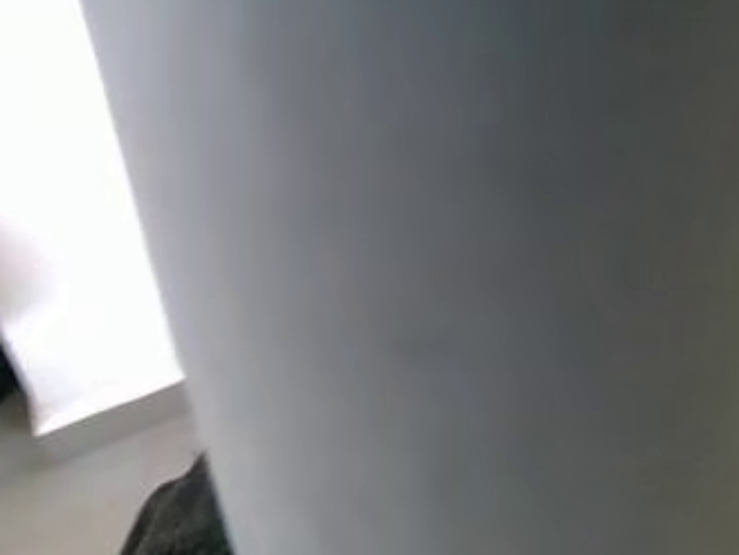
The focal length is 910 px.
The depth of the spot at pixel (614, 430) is 5 cm.
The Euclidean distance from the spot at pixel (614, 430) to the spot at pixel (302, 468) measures 2 cm.
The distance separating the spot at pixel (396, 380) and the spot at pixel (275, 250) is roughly 1 cm.
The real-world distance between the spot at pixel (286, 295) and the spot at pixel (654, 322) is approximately 2 cm.
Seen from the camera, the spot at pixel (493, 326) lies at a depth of 5 cm.
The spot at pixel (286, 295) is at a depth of 5 cm.
